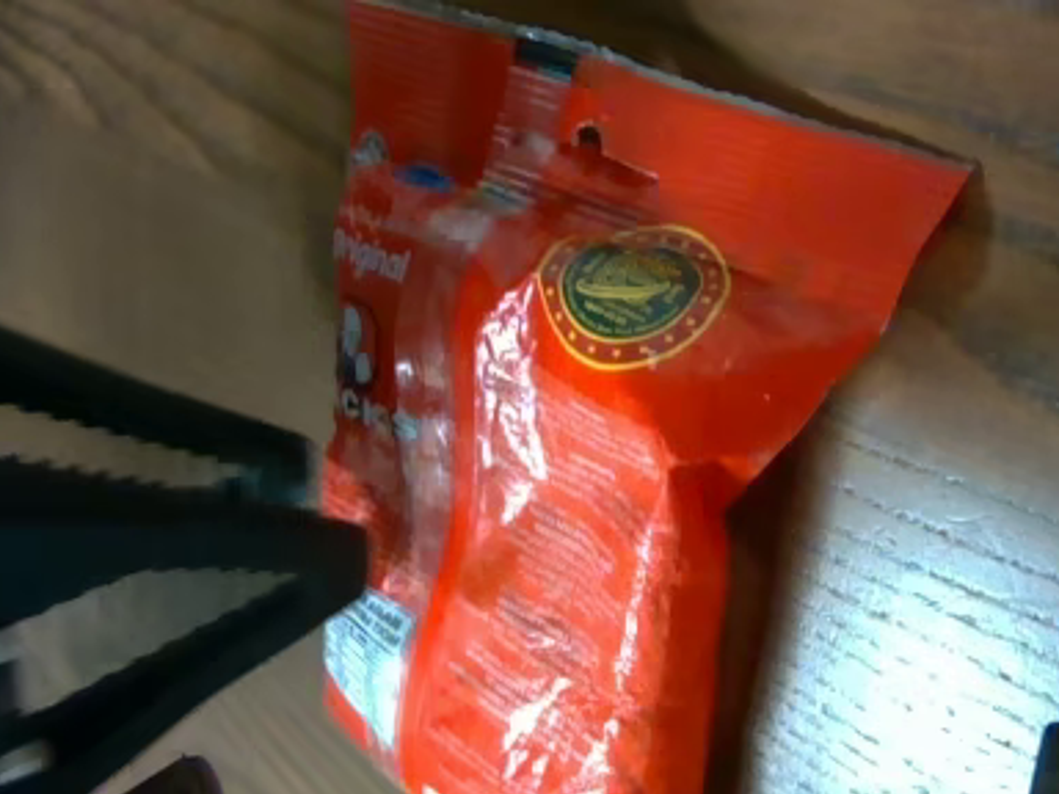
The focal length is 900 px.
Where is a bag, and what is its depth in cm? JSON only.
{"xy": [624, 246], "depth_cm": 13.8}
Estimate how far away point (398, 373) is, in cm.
16.1
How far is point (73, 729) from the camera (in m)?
0.141
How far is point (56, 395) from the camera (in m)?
0.157
